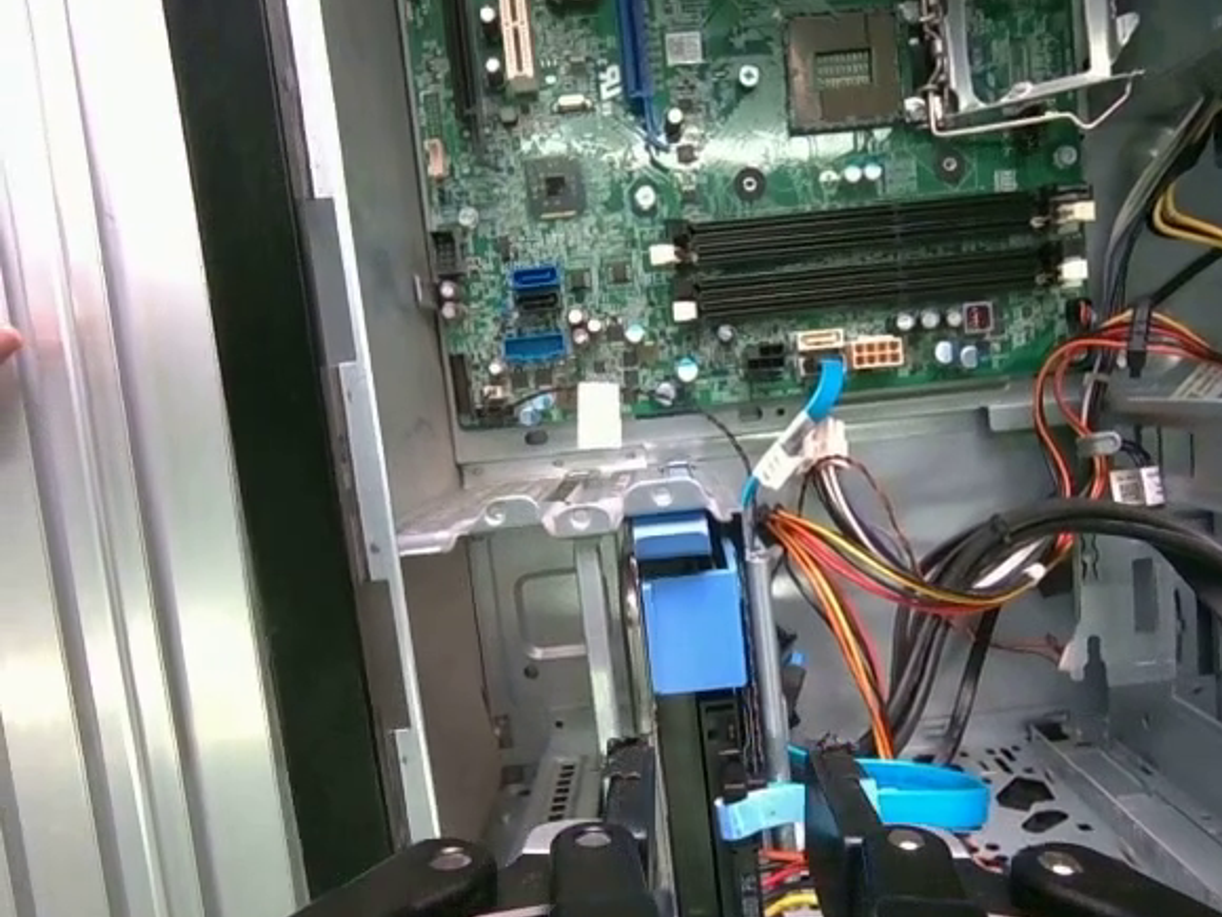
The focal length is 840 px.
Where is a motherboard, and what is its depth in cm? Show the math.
Location: (696, 192)
Endpoints: (426, 197), (1079, 145)
Apparent size = sqrt((1079 - 426)^2 + (197 - 145)^2) = 655 px
Real size ≈ 24.8 cm
Depth = focal length * real size / apparent size = 840 * 24.8 / 655 = 31.8 cm
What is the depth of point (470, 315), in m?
0.316
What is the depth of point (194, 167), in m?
0.157
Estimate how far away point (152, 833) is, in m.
0.353
